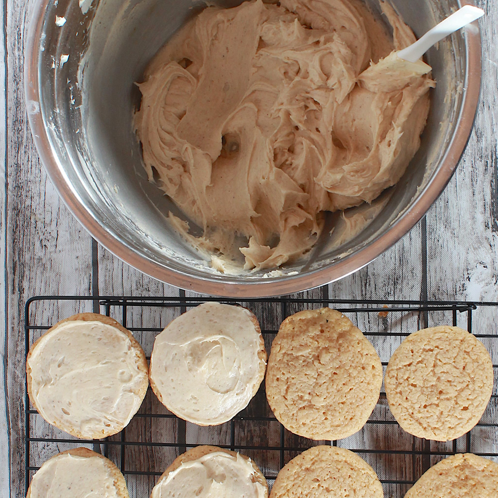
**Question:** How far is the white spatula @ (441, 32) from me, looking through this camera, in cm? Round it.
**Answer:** Maybe 39 centimeters.

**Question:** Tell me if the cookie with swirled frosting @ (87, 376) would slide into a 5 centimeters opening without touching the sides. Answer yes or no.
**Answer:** no

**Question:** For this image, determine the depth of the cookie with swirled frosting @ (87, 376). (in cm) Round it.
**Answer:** Approximately 47 centimeters.

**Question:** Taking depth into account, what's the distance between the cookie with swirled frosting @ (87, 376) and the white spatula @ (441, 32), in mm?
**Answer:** About 291 millimeters.

